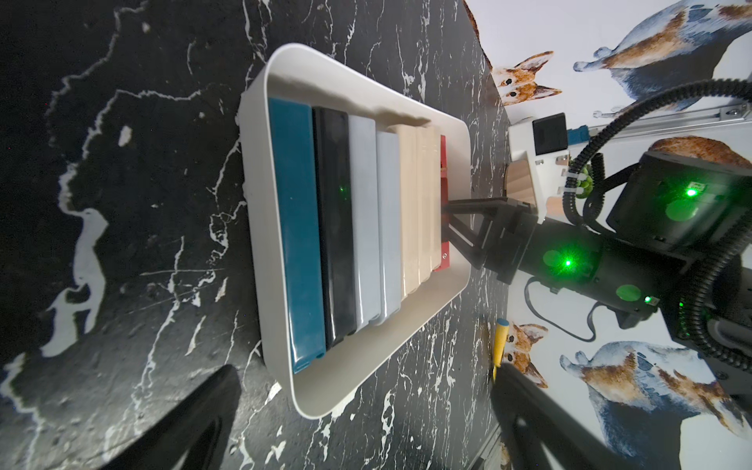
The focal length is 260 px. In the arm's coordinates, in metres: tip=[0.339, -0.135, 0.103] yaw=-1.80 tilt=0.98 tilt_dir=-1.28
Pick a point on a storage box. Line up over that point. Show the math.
Storage box: pixel (252, 203)
Going straight down, the gripper lands at: (278, 336)
Error right in the image ≈ 0.000 m
Error up in the image ≈ 0.063 m
Image right, in the arm's axes = (cos(yaw), sin(yaw)) = (cos(-1.80), sin(-1.80)) = (-0.227, -0.974)
Image up, in the arm's axes = (-sin(yaw), cos(yaw)) = (0.974, -0.227)
Move = error right · image right + error up · image up = 0.000 · (-0.227, -0.974) + 0.063 · (0.974, -0.227) = (0.061, -0.014) m
Goal = tip + move = (0.339, -0.135) + (0.061, -0.014) = (0.400, -0.149) m
Length of the move = √(0.061² + (-0.014)²) = 0.063 m
Already lined up (within 0.02 m)? 0.063 ≥ 0.02, so no
